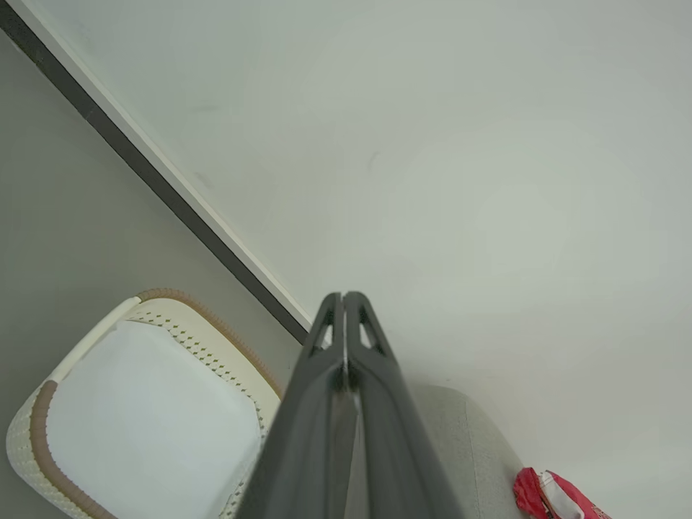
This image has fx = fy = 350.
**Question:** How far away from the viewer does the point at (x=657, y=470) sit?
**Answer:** approx. 36.7 inches

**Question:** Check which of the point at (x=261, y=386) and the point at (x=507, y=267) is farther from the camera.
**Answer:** the point at (x=507, y=267)

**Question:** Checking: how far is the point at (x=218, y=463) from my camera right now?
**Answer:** approx. 18.1 inches

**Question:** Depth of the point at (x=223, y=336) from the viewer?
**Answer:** approx. 18.4 inches

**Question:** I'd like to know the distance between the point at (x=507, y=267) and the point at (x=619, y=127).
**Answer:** approx. 10.4 inches

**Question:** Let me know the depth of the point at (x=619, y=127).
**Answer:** approx. 19.7 inches

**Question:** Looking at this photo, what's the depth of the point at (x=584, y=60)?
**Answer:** approx. 18.3 inches

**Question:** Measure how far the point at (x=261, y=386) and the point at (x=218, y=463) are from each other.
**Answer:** approx. 4.5 inches

